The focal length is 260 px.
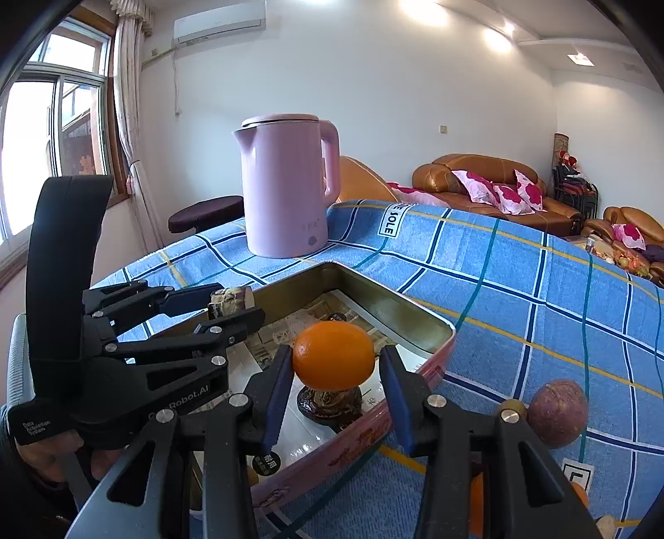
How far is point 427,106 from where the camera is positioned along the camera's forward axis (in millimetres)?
1949

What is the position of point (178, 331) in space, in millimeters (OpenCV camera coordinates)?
(-129, 38, 180)

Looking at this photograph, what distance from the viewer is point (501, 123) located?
213.7 cm

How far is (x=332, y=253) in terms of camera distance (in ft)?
1.257

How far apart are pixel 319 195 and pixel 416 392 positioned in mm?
347

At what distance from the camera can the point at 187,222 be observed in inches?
58.39

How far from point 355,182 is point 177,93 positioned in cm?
184.0

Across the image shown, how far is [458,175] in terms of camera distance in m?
1.953

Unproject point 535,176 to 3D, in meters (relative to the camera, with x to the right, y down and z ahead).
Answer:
(2.574, -1.407, 2.279)

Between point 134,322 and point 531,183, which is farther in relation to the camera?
point 531,183

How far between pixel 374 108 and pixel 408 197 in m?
1.261

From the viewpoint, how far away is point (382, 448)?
0.450 feet

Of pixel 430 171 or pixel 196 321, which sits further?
pixel 430 171

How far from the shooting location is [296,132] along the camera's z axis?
299 mm

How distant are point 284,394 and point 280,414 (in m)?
0.011

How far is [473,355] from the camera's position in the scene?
0.637 feet

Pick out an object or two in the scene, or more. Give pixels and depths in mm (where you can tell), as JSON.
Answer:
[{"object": "dark brown fruit", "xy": [328, 400], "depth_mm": 148}, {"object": "purple fruit", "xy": [558, 413]}, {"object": "tin tray", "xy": [432, 328], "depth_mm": 181}]

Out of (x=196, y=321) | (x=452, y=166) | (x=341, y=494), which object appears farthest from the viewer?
(x=452, y=166)
